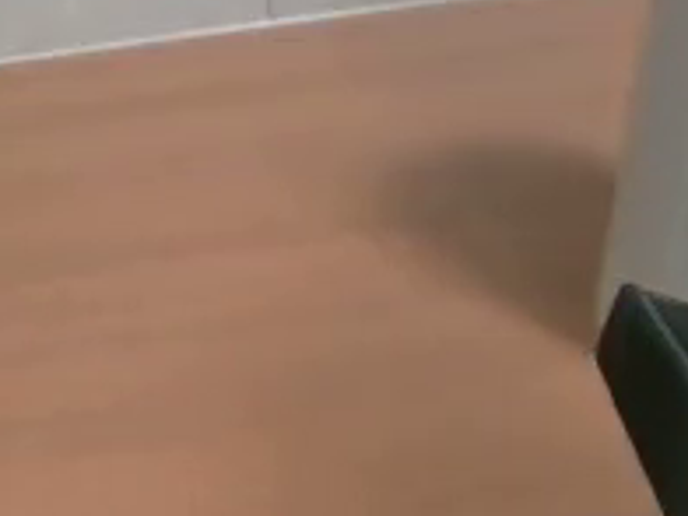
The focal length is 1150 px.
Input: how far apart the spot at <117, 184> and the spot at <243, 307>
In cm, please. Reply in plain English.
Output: Roughly 16.7 cm in a straight line.
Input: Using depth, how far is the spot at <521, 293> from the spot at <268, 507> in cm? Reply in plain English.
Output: Approximately 19.9 cm.
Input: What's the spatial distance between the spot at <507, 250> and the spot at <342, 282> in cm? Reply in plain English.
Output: About 9.1 cm, straight-line.
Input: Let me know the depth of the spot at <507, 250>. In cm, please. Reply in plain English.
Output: Maybe 63.3 cm.
